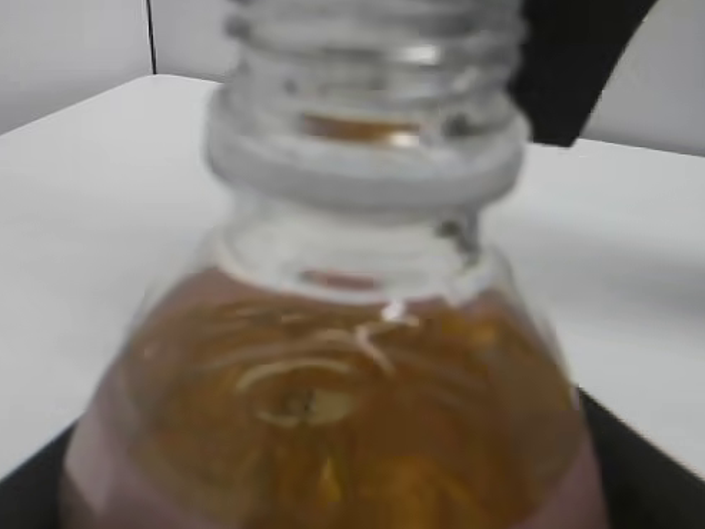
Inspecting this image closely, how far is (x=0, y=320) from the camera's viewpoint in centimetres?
33.5

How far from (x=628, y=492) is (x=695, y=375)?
28.4cm

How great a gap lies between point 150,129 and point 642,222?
0.392 metres

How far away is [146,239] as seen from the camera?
42.1 cm

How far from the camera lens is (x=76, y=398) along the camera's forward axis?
0.296m

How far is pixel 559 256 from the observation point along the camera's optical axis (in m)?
0.437

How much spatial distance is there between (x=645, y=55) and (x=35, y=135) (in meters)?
0.505

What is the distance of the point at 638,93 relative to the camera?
1.981ft

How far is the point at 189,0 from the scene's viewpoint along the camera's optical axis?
2.358 ft

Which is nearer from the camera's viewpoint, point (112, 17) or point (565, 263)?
point (565, 263)

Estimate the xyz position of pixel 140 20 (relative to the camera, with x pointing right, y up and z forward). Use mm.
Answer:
(-230, 266, 749)

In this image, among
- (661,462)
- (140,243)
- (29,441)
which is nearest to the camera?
(661,462)

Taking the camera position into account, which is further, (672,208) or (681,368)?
(672,208)

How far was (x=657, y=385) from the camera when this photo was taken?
1.096ft

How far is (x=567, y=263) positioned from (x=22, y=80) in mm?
506

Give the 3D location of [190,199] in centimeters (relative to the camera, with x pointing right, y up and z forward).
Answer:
(-11.0, 4.4, 47.3)

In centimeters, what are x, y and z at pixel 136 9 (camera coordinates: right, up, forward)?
(-23.2, 27.4, 73.8)

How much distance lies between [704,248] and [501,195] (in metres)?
0.134

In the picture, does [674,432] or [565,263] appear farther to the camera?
[565,263]

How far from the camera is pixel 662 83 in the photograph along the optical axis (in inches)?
23.34

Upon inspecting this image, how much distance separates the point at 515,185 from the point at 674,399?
9.40 inches

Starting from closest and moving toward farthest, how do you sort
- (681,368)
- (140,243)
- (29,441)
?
(29,441)
(681,368)
(140,243)

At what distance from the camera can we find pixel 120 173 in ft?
1.652
